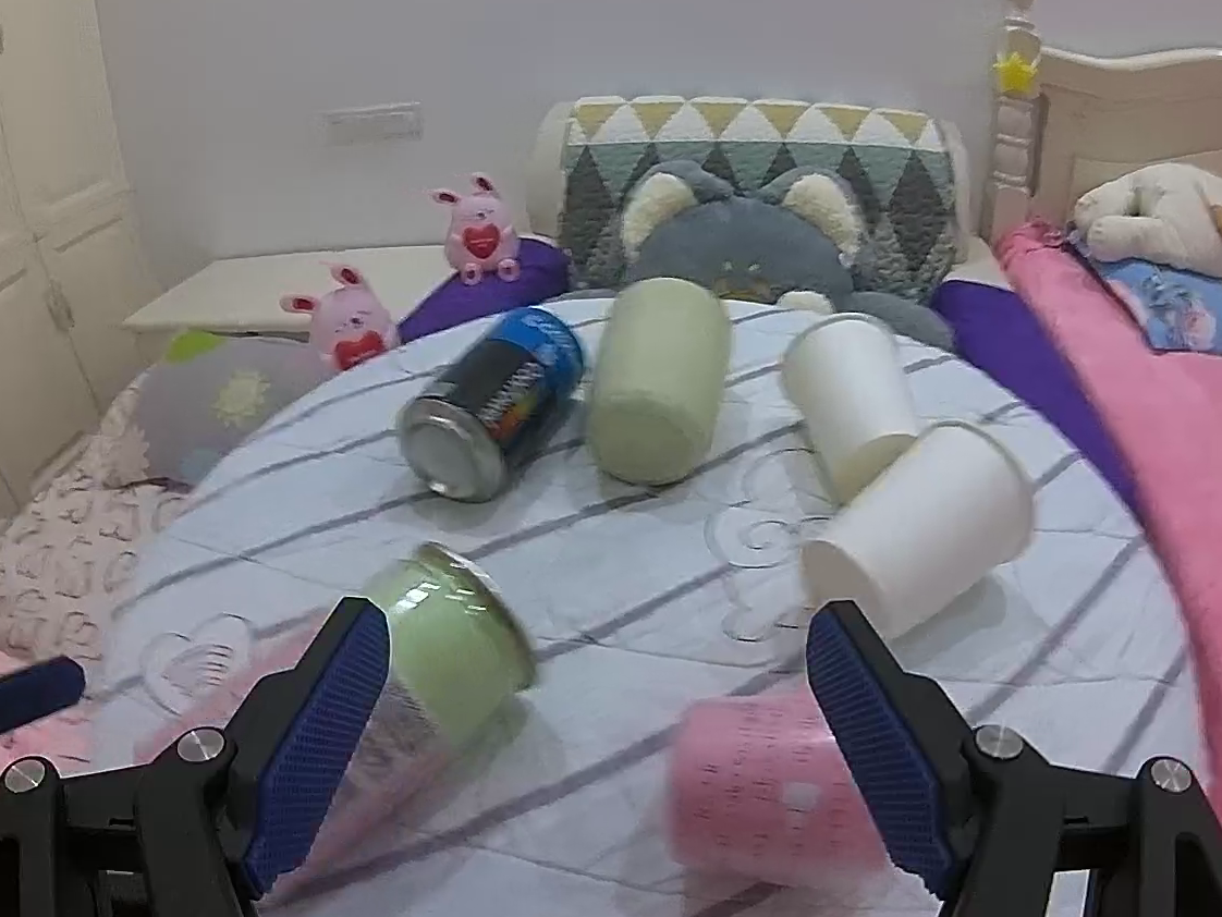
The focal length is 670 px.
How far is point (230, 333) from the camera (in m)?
1.226
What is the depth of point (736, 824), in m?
0.155
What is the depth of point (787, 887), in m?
0.171
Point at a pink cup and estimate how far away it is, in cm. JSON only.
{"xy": [767, 803], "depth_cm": 15.3}
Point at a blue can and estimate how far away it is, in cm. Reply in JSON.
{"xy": [500, 400], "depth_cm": 32.7}
